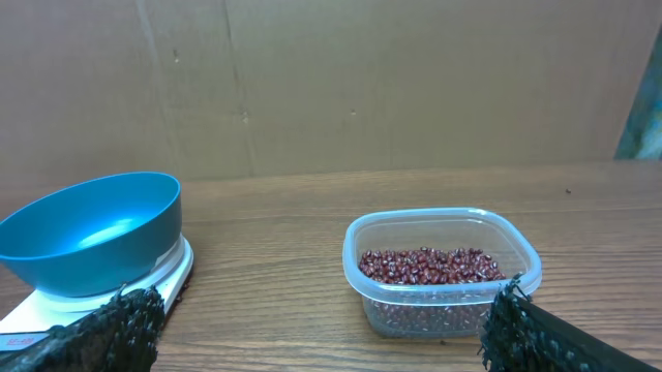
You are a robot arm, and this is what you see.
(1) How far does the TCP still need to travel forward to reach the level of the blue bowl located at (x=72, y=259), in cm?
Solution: 15.1
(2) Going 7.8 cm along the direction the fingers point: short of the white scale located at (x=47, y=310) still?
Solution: yep
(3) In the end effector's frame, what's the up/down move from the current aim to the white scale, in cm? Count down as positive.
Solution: 17.4
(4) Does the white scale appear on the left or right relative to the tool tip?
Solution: left
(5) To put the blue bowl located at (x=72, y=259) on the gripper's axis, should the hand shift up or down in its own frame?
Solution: down
